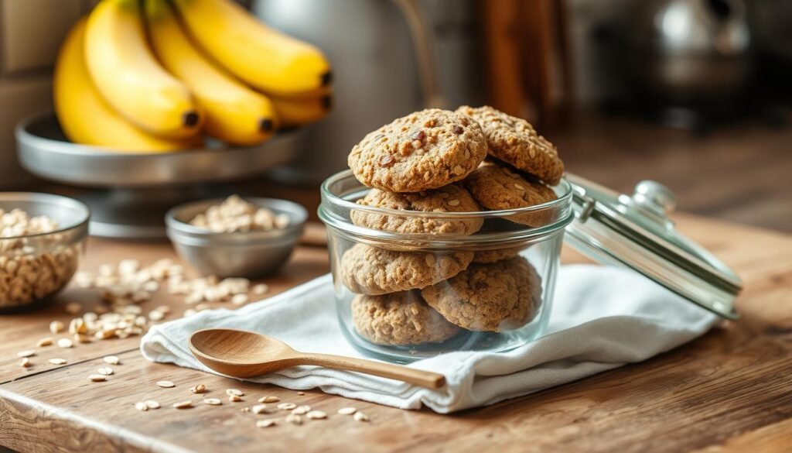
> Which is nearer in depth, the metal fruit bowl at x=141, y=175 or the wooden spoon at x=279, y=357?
the wooden spoon
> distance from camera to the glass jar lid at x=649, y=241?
86.3 cm
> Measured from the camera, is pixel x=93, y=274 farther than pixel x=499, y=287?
yes
